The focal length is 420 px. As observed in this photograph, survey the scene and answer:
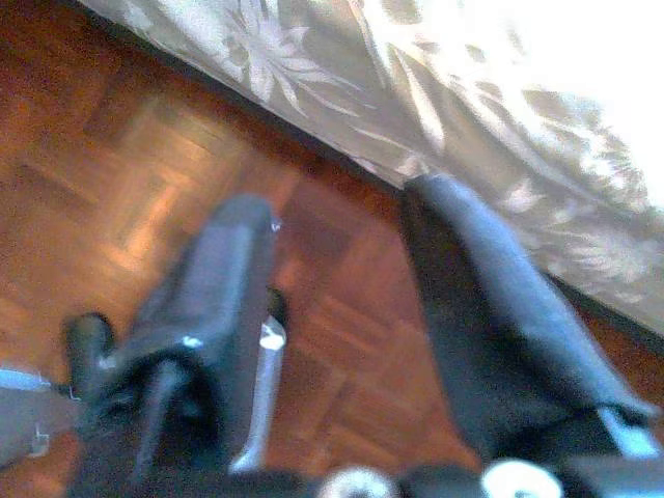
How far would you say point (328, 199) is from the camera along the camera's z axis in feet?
2.25

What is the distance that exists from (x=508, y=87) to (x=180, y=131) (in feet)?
1.73

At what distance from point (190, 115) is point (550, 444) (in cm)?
68.4

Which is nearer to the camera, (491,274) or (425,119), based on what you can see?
(491,274)

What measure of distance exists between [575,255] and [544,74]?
0.18 meters

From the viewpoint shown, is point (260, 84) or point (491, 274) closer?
point (491, 274)

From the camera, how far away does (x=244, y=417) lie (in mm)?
73

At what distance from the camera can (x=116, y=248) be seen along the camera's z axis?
662mm

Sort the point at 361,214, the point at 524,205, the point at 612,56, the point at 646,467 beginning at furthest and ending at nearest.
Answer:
the point at 361,214, the point at 524,205, the point at 612,56, the point at 646,467

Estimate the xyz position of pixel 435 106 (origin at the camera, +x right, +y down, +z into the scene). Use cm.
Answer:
(7.6, -9.8, 29.9)

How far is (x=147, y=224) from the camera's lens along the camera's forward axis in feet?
2.18

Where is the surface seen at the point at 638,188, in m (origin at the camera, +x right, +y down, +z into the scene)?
(0.224, -0.039, 0.299)

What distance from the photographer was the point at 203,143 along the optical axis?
2.167 ft

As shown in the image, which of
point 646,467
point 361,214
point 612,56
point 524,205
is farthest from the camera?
point 361,214

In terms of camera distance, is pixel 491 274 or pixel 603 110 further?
pixel 603 110

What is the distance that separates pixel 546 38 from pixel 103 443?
321 millimetres

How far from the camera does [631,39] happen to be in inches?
10.81

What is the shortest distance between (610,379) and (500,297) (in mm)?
22

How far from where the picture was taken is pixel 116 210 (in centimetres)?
65.8

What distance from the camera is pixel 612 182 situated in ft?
0.99

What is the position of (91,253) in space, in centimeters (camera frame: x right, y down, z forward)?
(-37.9, 1.9, 65.9)

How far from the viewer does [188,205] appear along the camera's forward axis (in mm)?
666

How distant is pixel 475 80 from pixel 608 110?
9.3 centimetres
